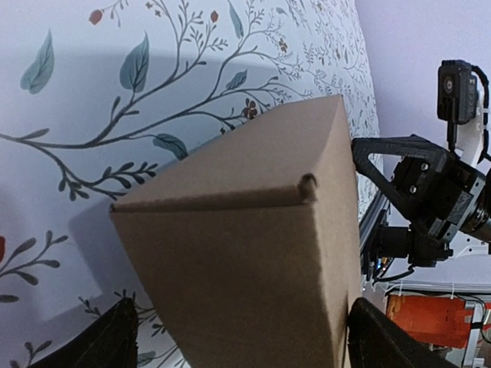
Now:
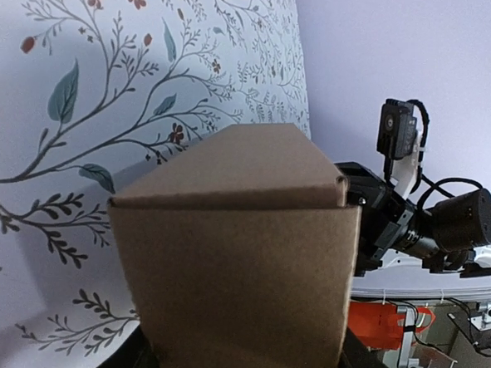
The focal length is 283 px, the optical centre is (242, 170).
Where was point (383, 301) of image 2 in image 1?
[451, 295]
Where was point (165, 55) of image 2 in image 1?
[233, 32]
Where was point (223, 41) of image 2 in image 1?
[287, 21]
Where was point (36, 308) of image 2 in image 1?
[100, 283]
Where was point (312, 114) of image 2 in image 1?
[379, 100]
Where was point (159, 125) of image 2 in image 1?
[233, 100]
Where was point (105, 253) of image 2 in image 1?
hidden
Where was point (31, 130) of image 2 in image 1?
[103, 98]
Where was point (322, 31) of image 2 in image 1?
[381, 15]
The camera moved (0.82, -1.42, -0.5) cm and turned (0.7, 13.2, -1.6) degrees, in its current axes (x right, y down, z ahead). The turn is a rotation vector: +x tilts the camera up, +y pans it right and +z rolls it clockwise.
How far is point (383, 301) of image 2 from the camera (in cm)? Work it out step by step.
Match in image 1: (451, 295)
Lens distortion: too large to triangulate
Depth ≈ 69.6 cm
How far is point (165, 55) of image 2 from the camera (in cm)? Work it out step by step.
Match in image 1: (233, 32)
Lens distortion: too large to triangulate
Depth ≈ 17.7 cm
